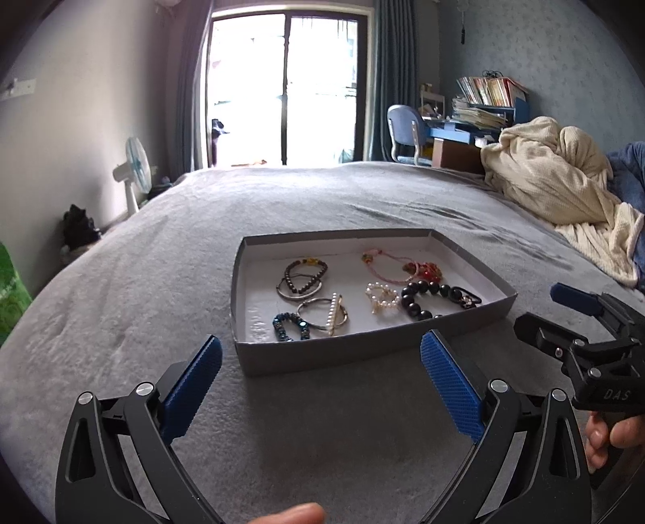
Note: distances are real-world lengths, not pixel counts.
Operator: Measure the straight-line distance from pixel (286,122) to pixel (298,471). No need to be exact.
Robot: 2.8 m
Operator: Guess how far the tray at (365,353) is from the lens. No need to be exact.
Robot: 0.2 m
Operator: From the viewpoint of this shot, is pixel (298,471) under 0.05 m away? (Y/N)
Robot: N
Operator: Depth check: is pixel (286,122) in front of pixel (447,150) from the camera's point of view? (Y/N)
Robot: N
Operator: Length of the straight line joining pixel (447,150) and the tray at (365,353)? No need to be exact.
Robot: 1.3 m
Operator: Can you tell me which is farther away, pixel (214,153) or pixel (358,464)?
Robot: pixel (214,153)
